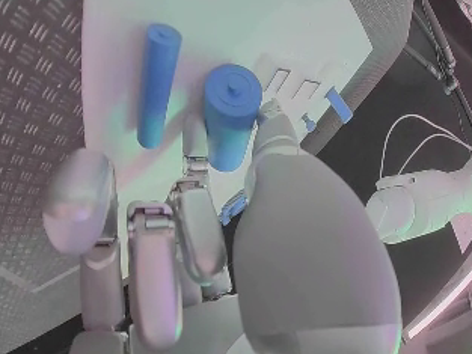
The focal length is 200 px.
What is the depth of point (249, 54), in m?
0.119
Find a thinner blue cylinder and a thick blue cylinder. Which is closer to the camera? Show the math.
Thinner blue cylinder: pixel (159, 85), depth ≈ 7.5 cm
Thick blue cylinder: pixel (232, 115), depth ≈ 10.9 cm
Compare the depths: 7.5 < 10.9
Answer: thinner blue cylinder
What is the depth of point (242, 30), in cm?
10.1
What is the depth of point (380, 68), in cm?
42.3
